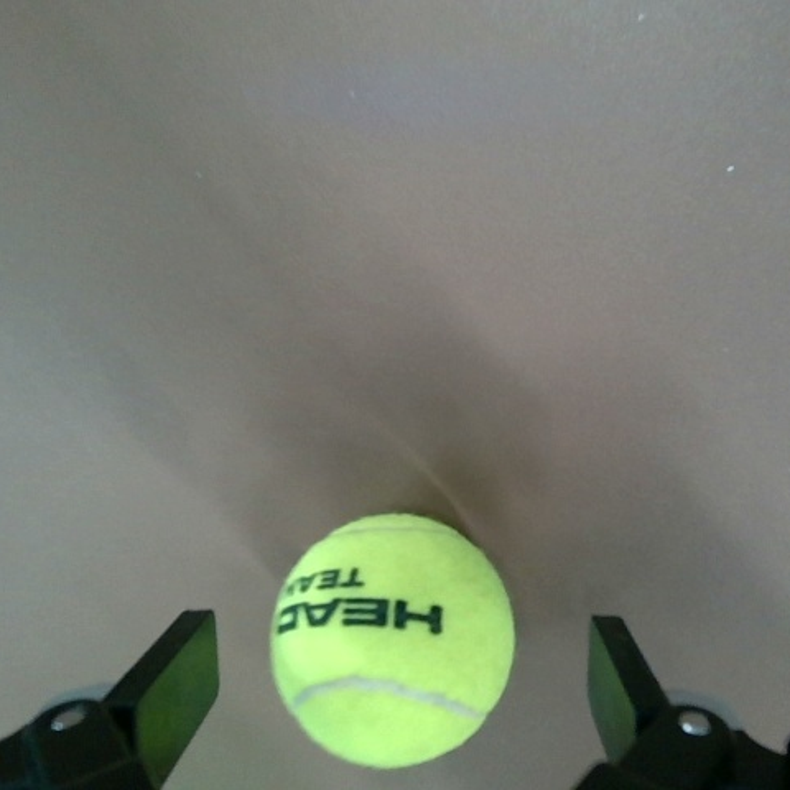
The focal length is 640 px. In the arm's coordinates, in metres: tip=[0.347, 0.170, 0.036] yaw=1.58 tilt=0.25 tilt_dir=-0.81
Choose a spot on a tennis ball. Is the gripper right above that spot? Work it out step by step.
Tennis ball: pixel (392, 632)
Going straight down, the gripper lands at: (407, 629)
Offset right in the image: about 0.001 m
Offset up in the image: about 0.011 m
Image right, in the arm's axes = (cos(yaw), sin(yaw)) = (cos(1.58), sin(1.58)) = (-0.009, 1.000)
Image up, in the arm's axes = (-sin(yaw), cos(yaw)) = (-1.000, -0.009)
Move = offset right * image right + offset up * image up = 0.001 * (-0.009, 1.000) + 0.011 * (-1.000, -0.009) = (-0.011, 0.001) m
Target = tip + move = (0.347, 0.170) + (-0.011, 0.001) = (0.336, 0.171) m
Length of the move = sqrt((-0.011)^2 + 0.001^2) = 0.011 m
Lined up (within 0.02 m)? 0.011 < 0.02, so yes
